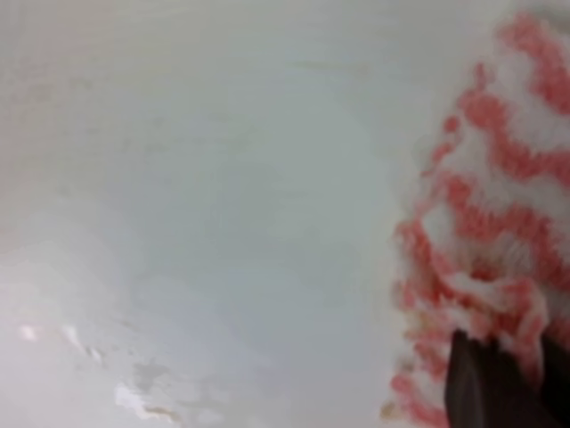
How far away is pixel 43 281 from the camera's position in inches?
5.52

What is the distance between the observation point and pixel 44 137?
0.13 metres

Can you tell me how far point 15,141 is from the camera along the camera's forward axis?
0.13 m

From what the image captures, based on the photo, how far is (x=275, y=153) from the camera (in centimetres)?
12.6

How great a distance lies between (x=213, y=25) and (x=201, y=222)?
0.149ft

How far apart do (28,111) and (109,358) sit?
2.56 inches

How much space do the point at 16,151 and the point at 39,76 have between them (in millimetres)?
19

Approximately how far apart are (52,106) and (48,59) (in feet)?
0.04

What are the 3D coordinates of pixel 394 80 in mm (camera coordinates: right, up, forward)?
(28, 34, 125)

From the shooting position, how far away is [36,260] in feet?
0.46

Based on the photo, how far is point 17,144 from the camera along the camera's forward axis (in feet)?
0.43

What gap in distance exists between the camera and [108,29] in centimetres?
12.3

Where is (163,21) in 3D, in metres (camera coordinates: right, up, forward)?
(-0.025, 0.046, 0.121)

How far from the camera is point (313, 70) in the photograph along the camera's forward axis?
11.8cm

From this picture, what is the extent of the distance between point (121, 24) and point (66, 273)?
0.06 metres

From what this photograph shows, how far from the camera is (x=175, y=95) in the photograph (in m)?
0.12

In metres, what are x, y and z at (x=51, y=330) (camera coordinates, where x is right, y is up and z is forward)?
(-0.059, -0.026, 0.143)

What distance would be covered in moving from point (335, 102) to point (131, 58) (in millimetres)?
47
